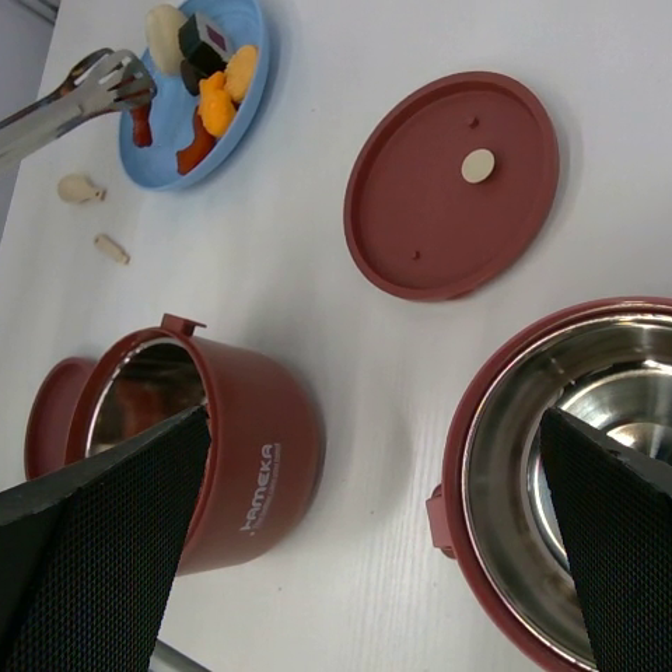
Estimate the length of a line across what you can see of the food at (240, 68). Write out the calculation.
Physical size ≈ 4.6 cm
Opposite edges: (231, 97), (248, 45)
Apparent size = √((248 - 231)² + (97 - 45)²) = 55 px
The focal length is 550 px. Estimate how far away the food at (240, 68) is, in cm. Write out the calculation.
Distance from the camera = focal length × physical size / apparent size = 550 × 4.6 / 55 = 46.0 cm
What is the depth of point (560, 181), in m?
0.304
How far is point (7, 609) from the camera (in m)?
0.069
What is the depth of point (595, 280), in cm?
28.3
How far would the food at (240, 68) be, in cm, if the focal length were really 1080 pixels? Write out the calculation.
Distance from the camera = focal length × physical size / apparent size = 1080 × 4.6 / 55 = 90.3 cm
